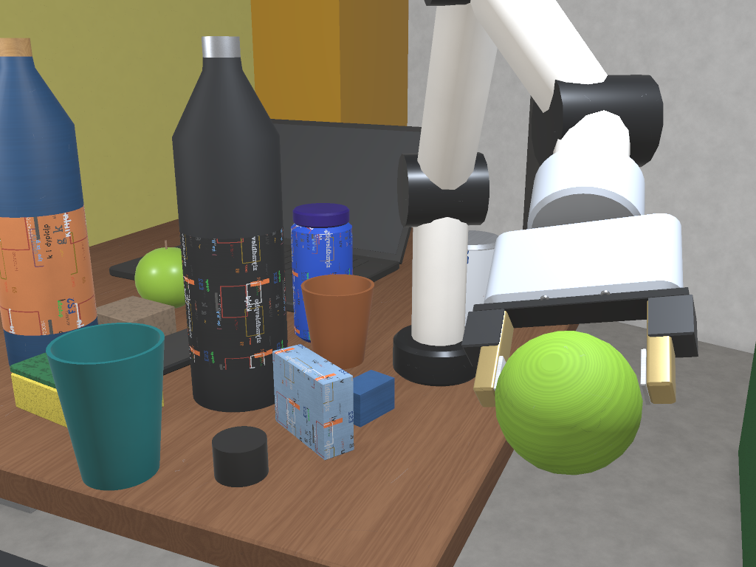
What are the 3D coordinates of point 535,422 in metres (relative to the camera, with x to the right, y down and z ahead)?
(0.075, 0.066, 0.358)

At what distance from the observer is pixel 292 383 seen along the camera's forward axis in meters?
0.598

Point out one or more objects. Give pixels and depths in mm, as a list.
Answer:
- box [314, 400]: 573 mm
- bottle [230, 234]: 607 mm

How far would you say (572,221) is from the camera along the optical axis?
46.7 centimetres

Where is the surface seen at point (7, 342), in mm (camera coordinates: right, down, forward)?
(-362, 58, 735)

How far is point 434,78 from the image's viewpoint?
58.9 cm

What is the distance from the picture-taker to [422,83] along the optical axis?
3814 millimetres

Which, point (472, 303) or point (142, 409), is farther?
point (472, 303)

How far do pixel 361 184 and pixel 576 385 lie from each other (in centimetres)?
81.7

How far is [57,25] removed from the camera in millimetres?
3144

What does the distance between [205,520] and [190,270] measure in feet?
0.701

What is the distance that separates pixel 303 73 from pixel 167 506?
226.3 cm

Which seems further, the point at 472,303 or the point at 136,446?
the point at 472,303

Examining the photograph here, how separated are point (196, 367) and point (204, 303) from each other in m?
0.065

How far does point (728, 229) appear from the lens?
3011 mm

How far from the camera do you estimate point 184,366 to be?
746 millimetres

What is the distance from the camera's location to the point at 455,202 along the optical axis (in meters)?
0.661
